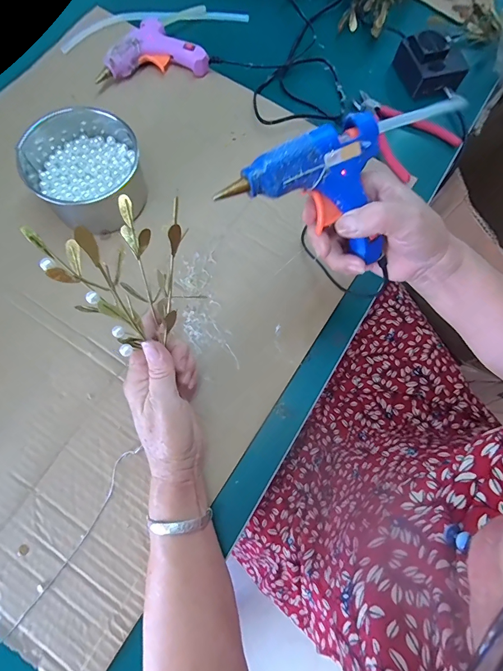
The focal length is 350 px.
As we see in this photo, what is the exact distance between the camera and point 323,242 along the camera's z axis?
0.913 ft

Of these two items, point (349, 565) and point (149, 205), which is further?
point (149, 205)

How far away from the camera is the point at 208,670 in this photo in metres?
0.26

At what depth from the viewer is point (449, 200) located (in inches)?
19.84

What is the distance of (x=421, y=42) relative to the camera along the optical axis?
49.0cm

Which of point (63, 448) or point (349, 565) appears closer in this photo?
point (349, 565)

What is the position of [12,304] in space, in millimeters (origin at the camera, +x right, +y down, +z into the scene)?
(-264, -34, 388)

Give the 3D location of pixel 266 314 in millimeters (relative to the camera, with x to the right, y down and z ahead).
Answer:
(17, -23, 393)

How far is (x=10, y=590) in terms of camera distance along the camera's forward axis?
1.017 feet

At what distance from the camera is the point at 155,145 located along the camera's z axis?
1.510 feet

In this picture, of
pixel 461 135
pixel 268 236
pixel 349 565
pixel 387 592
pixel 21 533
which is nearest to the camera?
pixel 387 592

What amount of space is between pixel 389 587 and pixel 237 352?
233 mm

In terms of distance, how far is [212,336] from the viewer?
0.38 meters

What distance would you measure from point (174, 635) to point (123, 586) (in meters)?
0.08

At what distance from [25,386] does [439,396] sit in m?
0.52

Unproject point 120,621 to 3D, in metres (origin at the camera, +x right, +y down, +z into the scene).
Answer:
(-0.115, 0.252, 0.310)

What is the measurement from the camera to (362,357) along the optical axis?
58.1 cm

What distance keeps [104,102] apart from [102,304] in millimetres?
373

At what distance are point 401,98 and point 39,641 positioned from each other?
0.77 m

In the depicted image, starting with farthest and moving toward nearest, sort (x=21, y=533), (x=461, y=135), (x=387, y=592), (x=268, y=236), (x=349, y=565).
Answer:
1. (x=461, y=135)
2. (x=268, y=236)
3. (x=21, y=533)
4. (x=349, y=565)
5. (x=387, y=592)

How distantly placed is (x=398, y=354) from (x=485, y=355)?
0.617ft

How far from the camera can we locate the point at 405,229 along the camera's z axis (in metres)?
0.26

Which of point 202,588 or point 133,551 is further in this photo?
point 133,551
